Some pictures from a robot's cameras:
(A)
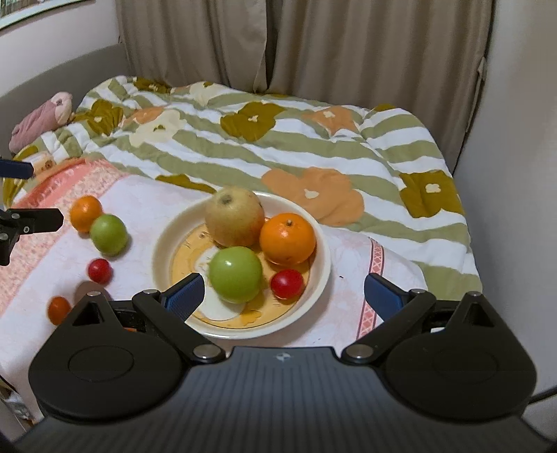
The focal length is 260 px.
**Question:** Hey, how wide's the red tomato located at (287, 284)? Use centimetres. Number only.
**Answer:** 3.4

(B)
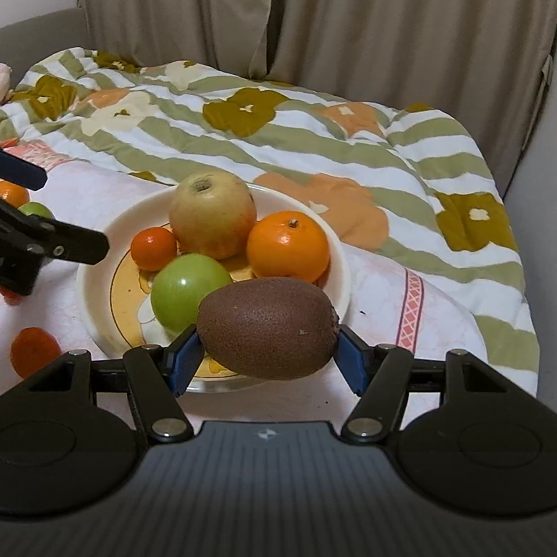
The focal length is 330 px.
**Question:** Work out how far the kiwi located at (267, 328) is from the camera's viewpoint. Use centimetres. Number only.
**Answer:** 11.9

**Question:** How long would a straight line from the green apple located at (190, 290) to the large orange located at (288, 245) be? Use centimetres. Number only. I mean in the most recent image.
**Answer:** 7.5

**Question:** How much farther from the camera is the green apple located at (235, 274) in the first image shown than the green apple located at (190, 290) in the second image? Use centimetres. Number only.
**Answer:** 3.8

